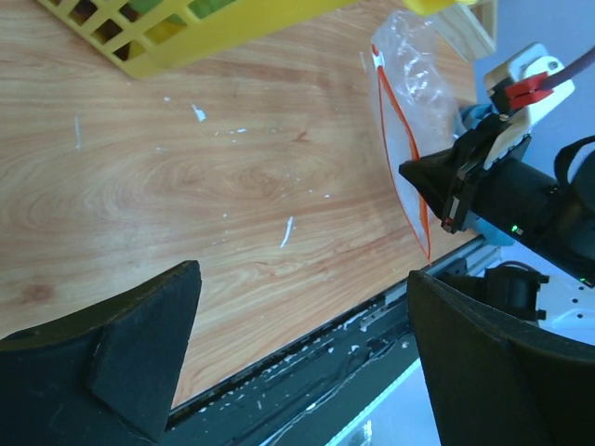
- camera range to pixel 383,227: 0.484 meters
- camera range to pixel 105,342: 0.078 meters
- camera range to pixel 540,334: 0.082 meters
- camera range to pixel 342,338: 0.423 meters
- camera range to pixel 121,347: 0.086 meters
- camera range to pixel 532,355: 0.066 meters
